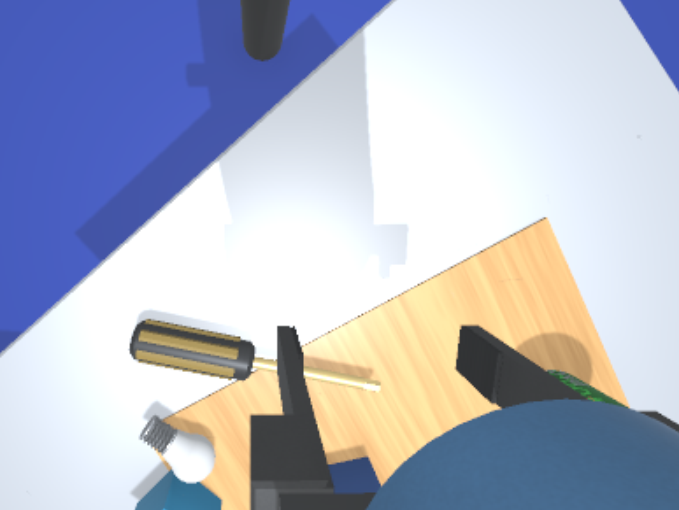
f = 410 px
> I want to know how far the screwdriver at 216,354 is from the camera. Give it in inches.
8.6
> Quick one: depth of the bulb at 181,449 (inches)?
8.8
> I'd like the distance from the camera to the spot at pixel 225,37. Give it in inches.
35.9
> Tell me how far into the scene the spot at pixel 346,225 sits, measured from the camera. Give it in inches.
9.8
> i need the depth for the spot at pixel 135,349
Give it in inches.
8.2
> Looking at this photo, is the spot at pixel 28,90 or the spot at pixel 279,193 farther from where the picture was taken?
spot at pixel 28,90
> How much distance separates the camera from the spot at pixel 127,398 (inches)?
9.3
